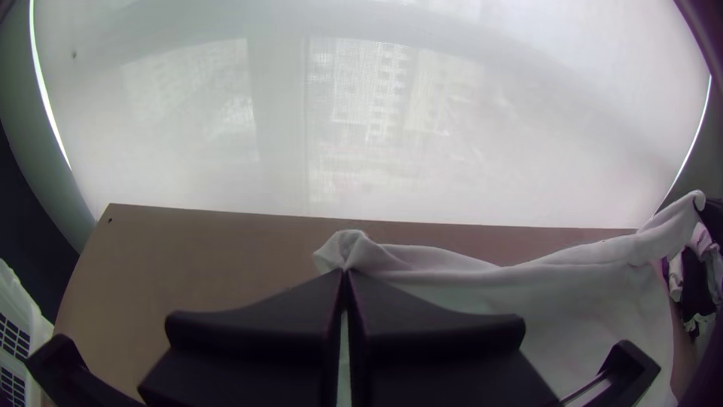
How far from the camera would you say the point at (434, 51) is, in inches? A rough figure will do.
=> 10 inches
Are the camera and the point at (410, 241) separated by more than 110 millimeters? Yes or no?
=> Yes
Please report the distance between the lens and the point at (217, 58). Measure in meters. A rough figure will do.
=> 0.24 meters
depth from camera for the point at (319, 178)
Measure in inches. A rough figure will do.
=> 15 inches
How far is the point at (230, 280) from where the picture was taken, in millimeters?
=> 191 millimeters
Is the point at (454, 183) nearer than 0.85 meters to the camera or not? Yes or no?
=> Yes
